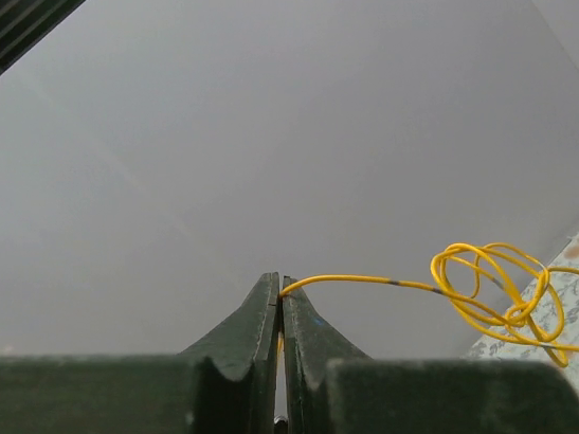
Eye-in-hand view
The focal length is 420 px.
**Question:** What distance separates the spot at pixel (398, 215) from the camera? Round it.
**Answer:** 0.83 metres from the camera.

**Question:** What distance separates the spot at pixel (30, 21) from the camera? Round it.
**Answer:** 2.26 metres from the camera.

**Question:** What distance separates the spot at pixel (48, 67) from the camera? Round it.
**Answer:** 0.69 metres from the camera.

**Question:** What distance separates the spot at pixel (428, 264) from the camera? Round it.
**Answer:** 0.85 metres from the camera.

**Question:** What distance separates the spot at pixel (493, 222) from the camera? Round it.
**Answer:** 0.87 metres from the camera.

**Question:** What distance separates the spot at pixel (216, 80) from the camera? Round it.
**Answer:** 0.75 metres from the camera.

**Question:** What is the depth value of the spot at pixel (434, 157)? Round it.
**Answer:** It's 0.84 metres away.

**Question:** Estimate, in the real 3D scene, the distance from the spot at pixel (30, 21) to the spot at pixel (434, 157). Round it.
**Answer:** It comes to 2.41 metres.

